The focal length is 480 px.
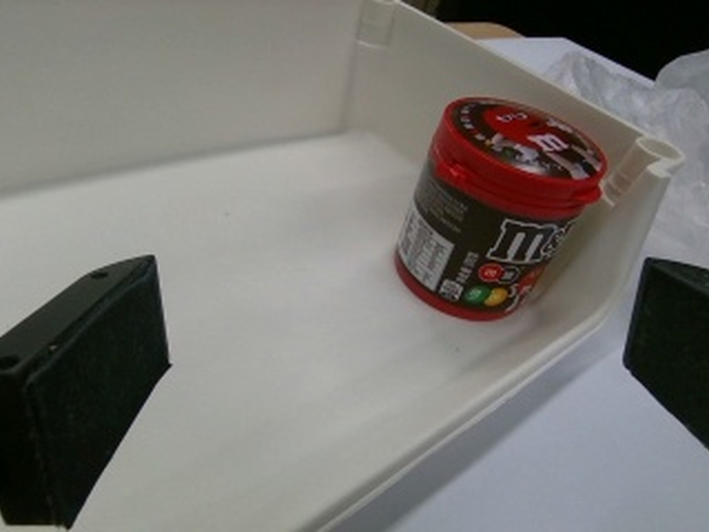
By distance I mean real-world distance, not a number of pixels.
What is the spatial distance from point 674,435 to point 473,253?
0.107 meters

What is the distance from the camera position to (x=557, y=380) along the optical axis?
199mm

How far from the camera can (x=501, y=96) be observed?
0.231m

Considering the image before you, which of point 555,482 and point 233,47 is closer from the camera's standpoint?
point 555,482

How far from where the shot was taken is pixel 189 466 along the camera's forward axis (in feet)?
0.480

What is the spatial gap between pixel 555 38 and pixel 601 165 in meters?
0.503

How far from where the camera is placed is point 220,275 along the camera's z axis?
20.4 centimetres

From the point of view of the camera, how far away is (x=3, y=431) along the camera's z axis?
2.24 inches

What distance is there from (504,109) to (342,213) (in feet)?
0.310

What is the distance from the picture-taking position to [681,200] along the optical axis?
21.8cm

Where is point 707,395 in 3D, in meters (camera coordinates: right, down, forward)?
(0.056, 0.021, 0.077)

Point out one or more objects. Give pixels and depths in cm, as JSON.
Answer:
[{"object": "red-lidded candy tub", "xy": [504, 209], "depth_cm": 17.2}]

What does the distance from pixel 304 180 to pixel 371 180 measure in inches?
1.52

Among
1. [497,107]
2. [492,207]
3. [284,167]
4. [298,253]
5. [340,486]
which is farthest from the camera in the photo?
[284,167]

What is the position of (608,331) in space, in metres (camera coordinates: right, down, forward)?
(0.118, 0.031, 0.226)

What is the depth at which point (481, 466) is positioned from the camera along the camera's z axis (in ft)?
0.543

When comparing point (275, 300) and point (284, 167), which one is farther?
point (284, 167)

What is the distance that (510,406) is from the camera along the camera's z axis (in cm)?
18.6
